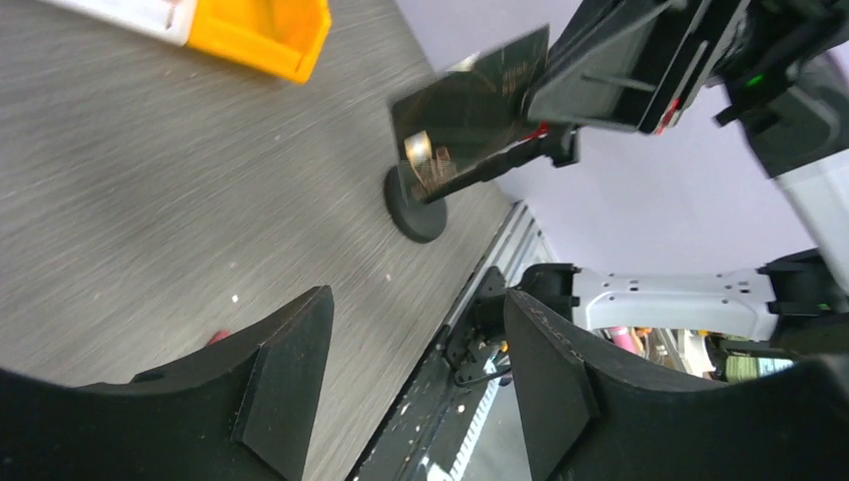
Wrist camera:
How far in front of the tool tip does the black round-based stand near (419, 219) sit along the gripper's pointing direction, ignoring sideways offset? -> Roughly 11.7 in.
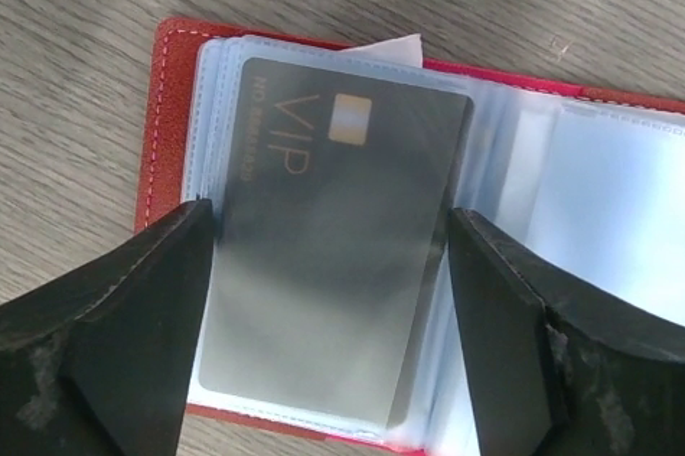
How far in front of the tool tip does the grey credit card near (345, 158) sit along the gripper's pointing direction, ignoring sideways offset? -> Roughly 0.4 in.
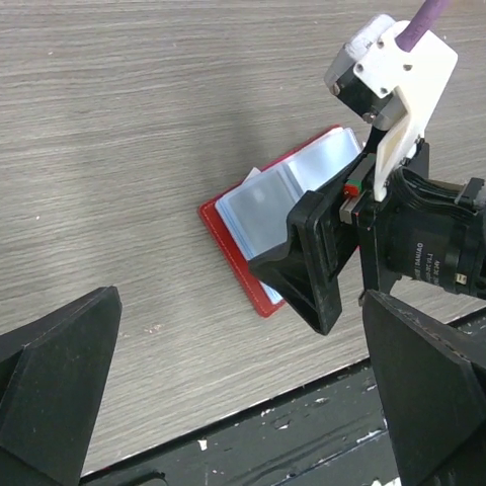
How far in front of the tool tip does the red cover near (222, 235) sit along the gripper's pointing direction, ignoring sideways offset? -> Roughly 5.6 in.
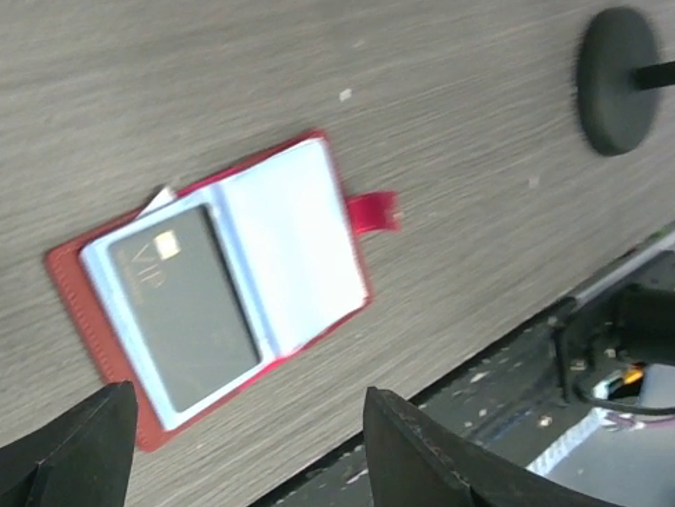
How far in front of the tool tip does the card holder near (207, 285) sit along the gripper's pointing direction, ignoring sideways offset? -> Roughly 4.4 in.
